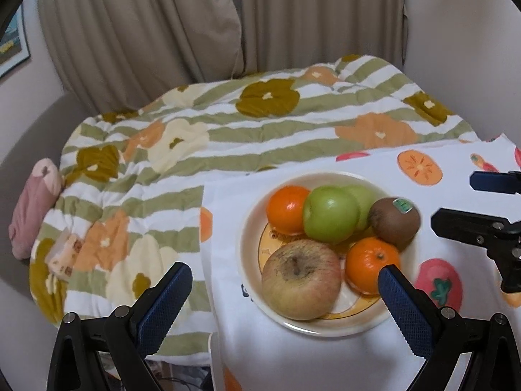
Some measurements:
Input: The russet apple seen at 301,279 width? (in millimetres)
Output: 66 mm
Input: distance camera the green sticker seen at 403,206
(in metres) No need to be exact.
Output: 0.19 m
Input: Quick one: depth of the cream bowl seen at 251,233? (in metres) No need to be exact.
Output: 0.25 m
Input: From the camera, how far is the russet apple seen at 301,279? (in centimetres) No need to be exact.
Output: 16 cm
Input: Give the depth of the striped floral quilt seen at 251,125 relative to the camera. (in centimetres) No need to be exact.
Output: 74 cm
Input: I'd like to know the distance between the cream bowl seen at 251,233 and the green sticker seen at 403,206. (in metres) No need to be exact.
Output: 0.16 m
